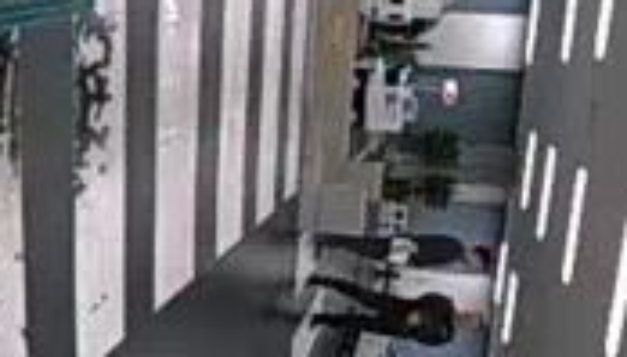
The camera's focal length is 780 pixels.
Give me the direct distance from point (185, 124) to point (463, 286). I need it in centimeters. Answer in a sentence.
The estimated distance from point (463, 286) to point (185, 124) is 998 cm.
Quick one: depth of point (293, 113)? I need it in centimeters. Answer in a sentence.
From the lens, point (293, 113) is about 607 cm away.
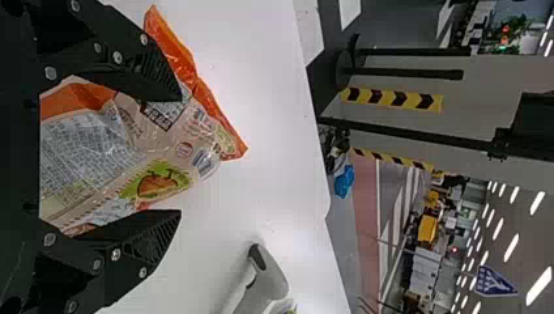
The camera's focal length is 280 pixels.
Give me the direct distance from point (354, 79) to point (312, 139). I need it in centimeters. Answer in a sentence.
The estimated distance from point (312, 139) to point (354, 79) is 217 cm.
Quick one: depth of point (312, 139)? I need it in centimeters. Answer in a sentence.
From the lens, point (312, 139) is about 60 cm away.
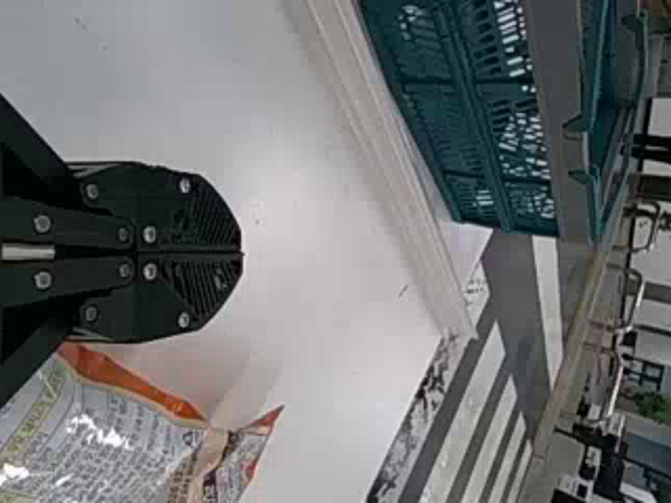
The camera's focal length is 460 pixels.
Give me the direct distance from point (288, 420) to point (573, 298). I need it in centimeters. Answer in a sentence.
The estimated distance from point (573, 298) to point (288, 420) is 640 cm.
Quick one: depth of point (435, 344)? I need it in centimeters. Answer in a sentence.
From the lens, point (435, 344) is about 56 cm away.
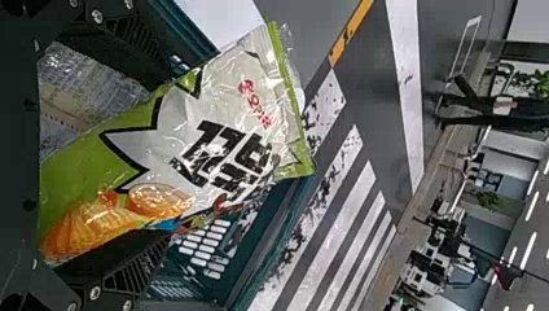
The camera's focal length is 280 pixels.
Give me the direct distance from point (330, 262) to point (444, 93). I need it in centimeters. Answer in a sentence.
The estimated distance from point (444, 93) to point (330, 262) is 373 cm.
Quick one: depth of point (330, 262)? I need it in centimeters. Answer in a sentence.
From the lens, point (330, 262) is about 329 cm away.
